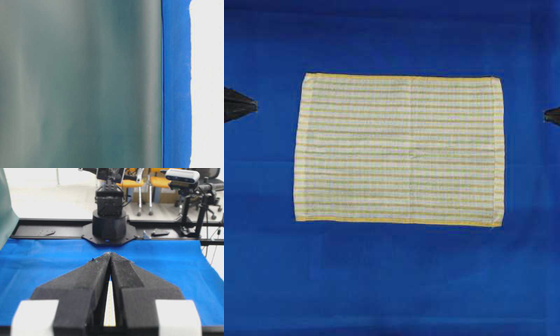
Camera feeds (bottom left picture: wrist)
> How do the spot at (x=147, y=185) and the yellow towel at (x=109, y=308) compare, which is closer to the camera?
yellow towel at (x=109, y=308)
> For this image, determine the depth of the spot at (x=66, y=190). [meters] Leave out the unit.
4.397
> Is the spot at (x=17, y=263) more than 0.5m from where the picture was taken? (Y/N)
Y
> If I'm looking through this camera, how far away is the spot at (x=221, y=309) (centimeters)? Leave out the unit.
52.3
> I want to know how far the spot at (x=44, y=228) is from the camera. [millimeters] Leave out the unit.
885
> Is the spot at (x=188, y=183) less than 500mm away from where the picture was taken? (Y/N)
N
